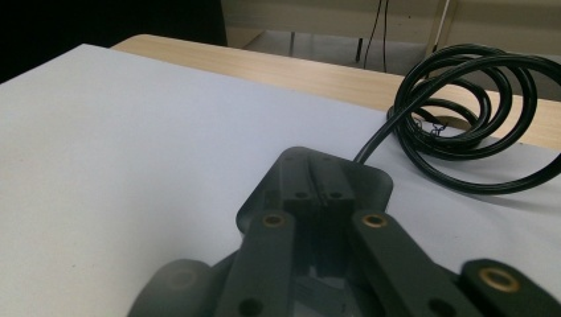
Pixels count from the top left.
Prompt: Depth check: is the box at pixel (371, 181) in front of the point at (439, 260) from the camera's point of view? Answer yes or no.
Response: Yes

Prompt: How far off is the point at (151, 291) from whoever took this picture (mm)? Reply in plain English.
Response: In camera coordinates, the point at (151, 291) has a depth of 53mm.

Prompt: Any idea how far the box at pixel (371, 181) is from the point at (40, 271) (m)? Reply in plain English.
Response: The straight-line distance between the box at pixel (371, 181) and the point at (40, 271) is 0.215m.

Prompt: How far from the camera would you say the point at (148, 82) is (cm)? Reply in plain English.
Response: The z-distance from the camera to the point at (148, 82) is 35.2cm.

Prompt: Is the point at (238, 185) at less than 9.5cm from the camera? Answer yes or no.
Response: No

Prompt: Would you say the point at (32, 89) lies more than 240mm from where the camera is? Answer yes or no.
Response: Yes

